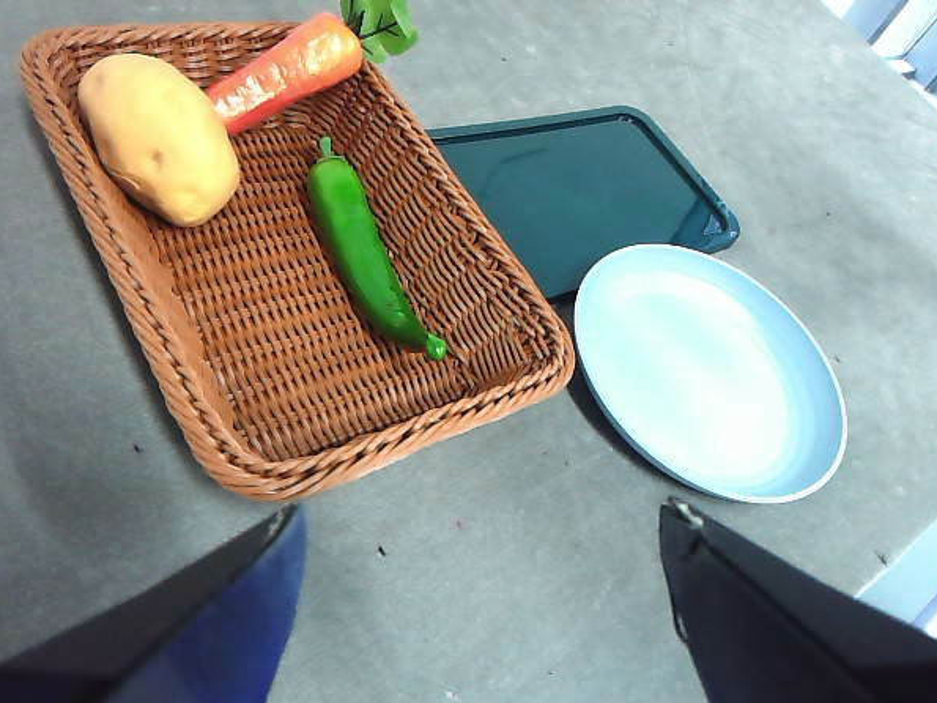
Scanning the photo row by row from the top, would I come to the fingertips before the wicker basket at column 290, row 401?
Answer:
no
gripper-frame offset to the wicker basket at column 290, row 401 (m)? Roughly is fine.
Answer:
left 0.10 m, down 0.06 m and forward 0.22 m
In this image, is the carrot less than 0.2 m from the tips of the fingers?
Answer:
no
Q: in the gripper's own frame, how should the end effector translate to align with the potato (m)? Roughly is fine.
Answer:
left 0.16 m and up 0.06 m
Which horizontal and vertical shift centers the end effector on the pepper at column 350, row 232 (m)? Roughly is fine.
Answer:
left 0.07 m and up 0.01 m
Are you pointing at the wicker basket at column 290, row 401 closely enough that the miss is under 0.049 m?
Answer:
no
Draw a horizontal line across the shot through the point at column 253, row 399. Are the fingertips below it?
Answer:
yes
